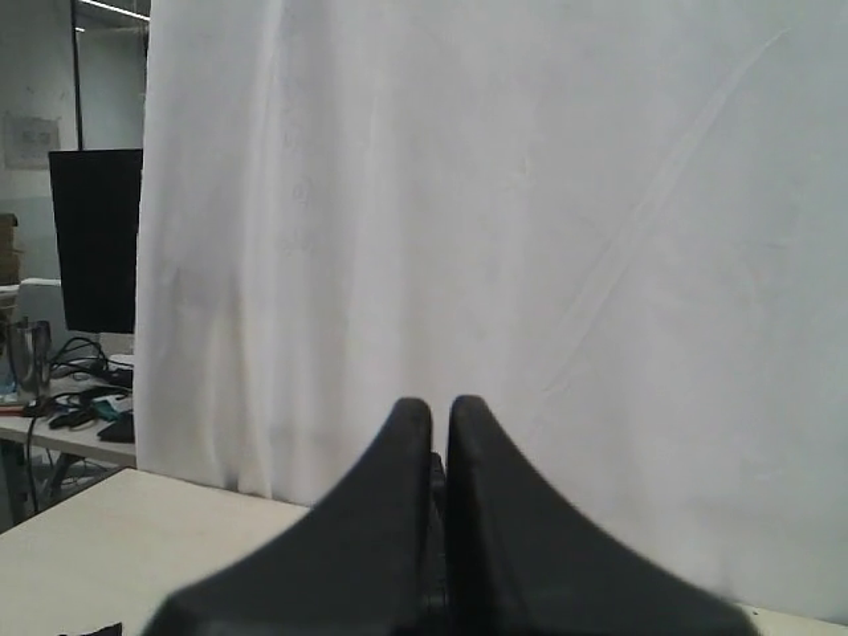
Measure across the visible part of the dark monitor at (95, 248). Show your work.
Real size ≈ 37.9 cm
Edge pixels: (95, 150), (95, 331)
Apparent size = 331 − 150 = 181 px
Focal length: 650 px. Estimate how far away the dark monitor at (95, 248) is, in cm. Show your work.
Distance = focal length × real size ÷ apparent size = 650 × 37.9 ÷ 181 = 136.1 cm
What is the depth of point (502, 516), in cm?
7.6
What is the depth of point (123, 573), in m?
0.832
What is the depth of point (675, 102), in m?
0.743
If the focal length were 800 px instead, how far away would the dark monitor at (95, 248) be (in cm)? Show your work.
Distance = focal length × real size ÷ apparent size = 800 × 37.9 ÷ 181 = 167.5 cm
